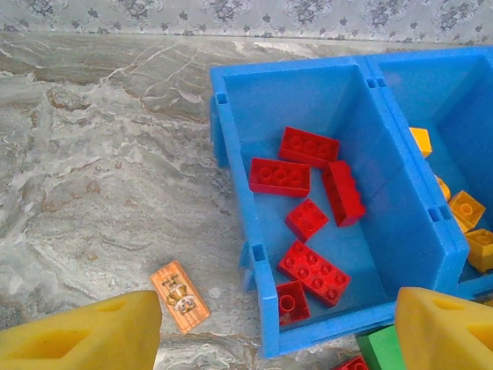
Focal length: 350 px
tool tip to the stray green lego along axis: 0.136m.
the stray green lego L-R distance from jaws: Right by 0.090m.
